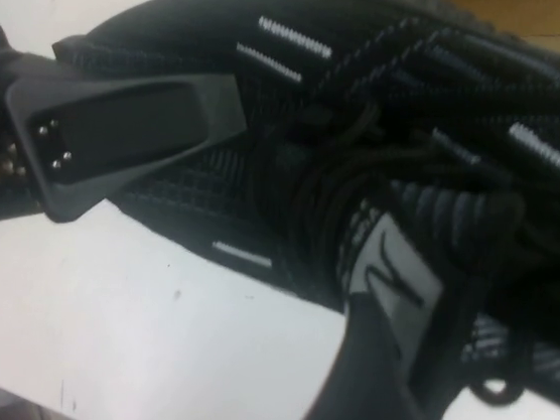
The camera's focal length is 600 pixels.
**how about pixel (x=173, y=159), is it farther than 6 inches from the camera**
Yes

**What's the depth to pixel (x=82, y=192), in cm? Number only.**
21.4

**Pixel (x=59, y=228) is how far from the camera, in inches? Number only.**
25.3

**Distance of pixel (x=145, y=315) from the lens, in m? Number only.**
0.557

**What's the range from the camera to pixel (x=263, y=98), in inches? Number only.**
8.0

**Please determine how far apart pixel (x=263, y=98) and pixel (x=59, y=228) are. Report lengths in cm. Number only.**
49.8

